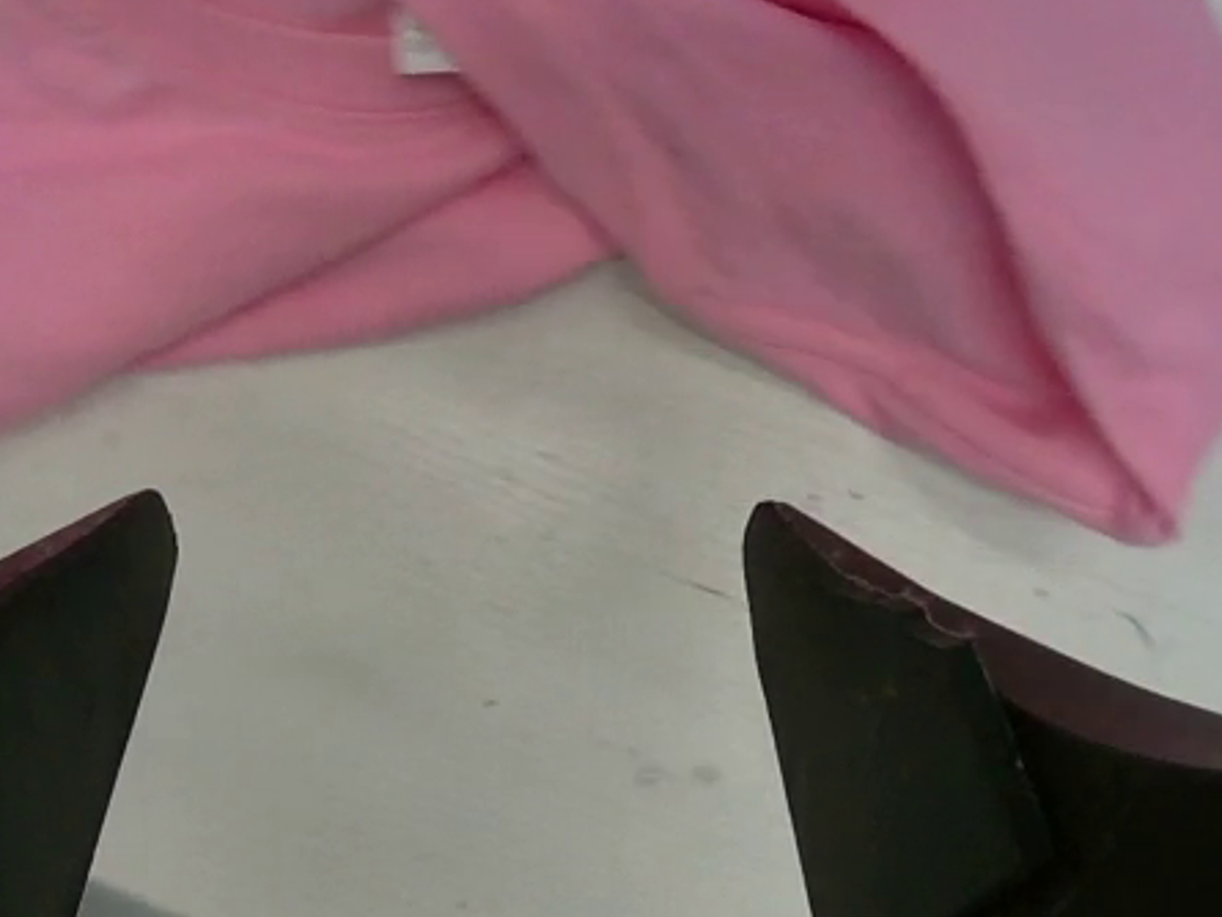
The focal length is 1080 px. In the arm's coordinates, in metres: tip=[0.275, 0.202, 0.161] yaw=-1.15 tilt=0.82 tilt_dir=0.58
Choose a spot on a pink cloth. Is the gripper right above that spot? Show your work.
Pink cloth: pixel (15, 97)
Going straight down, the gripper lands at: (569, 430)
Gap right in the picture ≈ -0.155 m
Gap up in the picture ≈ 0.091 m
Picture right, in the arm's axes = (cos(yaw), sin(yaw)) = (cos(-1.15), sin(-1.15)) = (0.408, -0.913)
Picture up, in the arm's axes = (-sin(yaw), cos(yaw)) = (0.913, 0.408)
Move = gap right × picture right + gap up × picture up = -0.155 × (0.408, -0.913) + 0.091 × (0.913, 0.408) = (0.020, 0.179) m
Goal = tip + move = (0.275, 0.202) + (0.020, 0.179) = (0.295, 0.381) m
Distance to move = √(0.020² + 0.179²) = 0.180 m
Lined up (within 0.02 m)? 0.180 ≥ 0.02, so no
